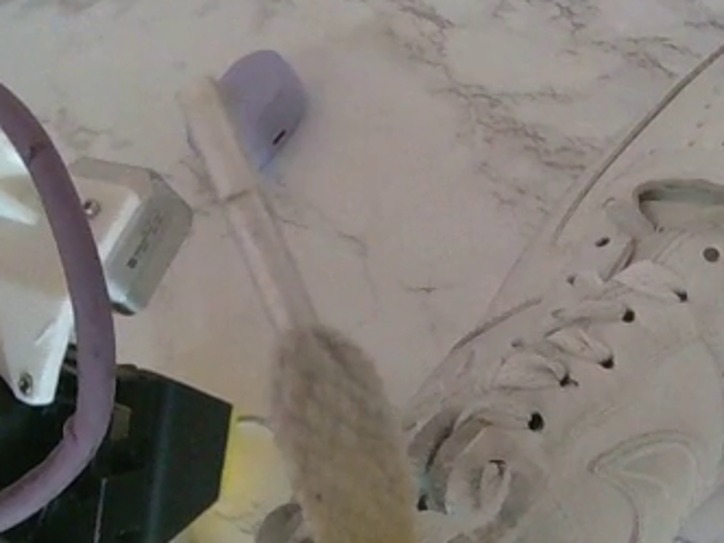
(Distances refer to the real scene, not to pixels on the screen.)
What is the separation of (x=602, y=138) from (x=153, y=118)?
24.6cm

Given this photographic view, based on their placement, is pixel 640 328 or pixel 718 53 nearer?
pixel 640 328

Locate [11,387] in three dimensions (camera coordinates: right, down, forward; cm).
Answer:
(-9.4, 3.1, 22.9)

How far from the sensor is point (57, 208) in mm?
185

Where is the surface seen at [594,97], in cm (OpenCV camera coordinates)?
(8.9, -6.7, 33.0)

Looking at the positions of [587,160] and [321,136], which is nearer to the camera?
[587,160]

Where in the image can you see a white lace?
[339, 459]

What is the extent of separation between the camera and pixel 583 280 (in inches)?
8.57

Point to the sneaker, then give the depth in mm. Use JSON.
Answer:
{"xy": [692, 319], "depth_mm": 200}

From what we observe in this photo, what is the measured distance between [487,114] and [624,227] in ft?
0.456

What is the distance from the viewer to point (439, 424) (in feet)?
0.599

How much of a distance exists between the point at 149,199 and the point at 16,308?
5.1cm

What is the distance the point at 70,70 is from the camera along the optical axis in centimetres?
52.3

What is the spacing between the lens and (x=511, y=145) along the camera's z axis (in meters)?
0.339

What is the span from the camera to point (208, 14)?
47.9cm

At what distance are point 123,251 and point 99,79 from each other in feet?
0.939

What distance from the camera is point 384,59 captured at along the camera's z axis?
395mm

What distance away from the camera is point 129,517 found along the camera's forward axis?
0.826 ft

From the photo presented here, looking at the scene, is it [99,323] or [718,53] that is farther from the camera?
[718,53]
